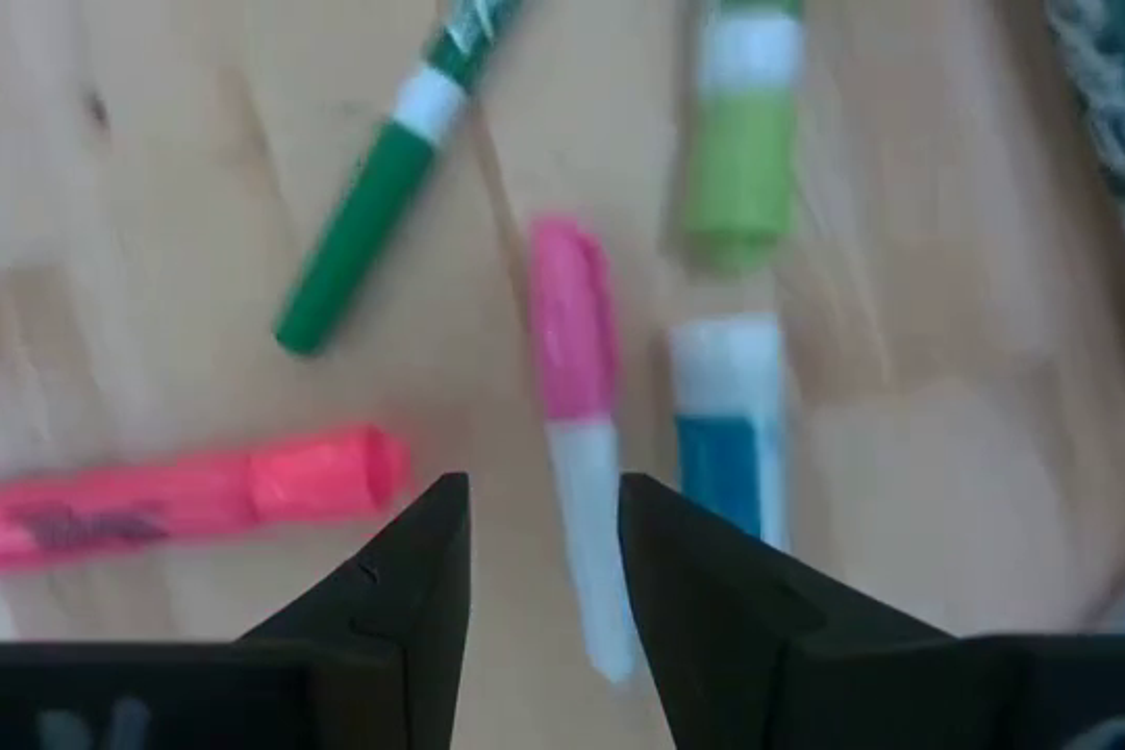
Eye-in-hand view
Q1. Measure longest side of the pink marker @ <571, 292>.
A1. approx. 91 millimeters

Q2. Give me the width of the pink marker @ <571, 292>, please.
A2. approx. 12 millimeters

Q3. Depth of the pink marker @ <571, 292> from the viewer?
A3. approx. 119 millimeters

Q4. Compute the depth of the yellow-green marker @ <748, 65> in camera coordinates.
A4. approx. 108 millimeters

